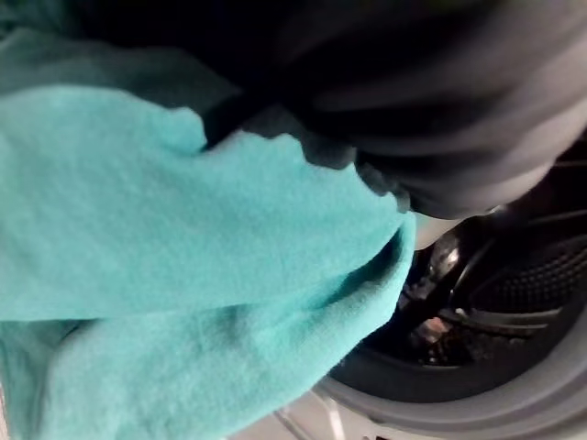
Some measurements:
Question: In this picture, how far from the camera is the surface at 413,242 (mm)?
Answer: 89 millimeters

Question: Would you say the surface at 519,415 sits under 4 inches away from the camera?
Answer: nope

